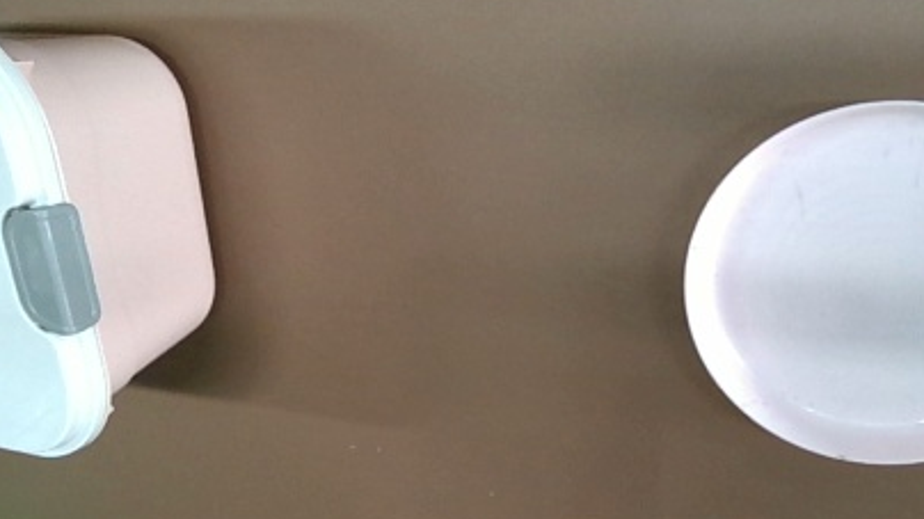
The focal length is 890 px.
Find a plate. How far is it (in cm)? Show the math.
Pixel: (895, 268)
Edge pixels: (895, 101), (895, 462)
Size in pixels = 462 - 101 = 361 px
Actual size: about 18.2 cm
Distance = focal length * actual size / size in pixels = 890 * 18.2 / 361 = 44.9 cm
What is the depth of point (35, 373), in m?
0.46
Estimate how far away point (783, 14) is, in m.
0.41
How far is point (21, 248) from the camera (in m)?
0.43
